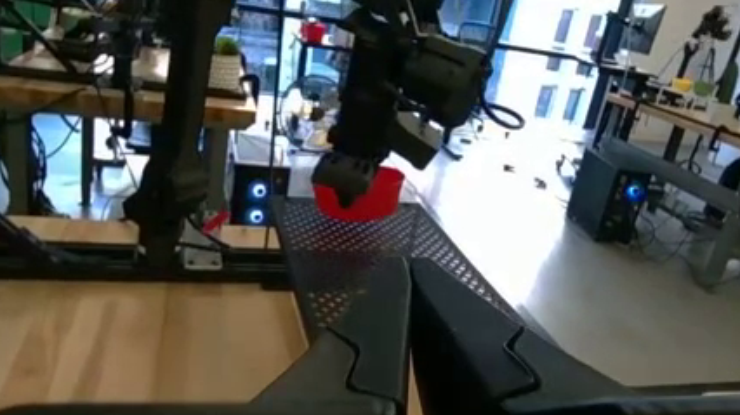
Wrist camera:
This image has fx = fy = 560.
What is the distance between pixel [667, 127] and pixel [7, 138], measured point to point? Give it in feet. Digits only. 12.6
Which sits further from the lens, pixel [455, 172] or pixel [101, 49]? pixel [455, 172]
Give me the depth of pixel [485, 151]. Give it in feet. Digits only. 16.7
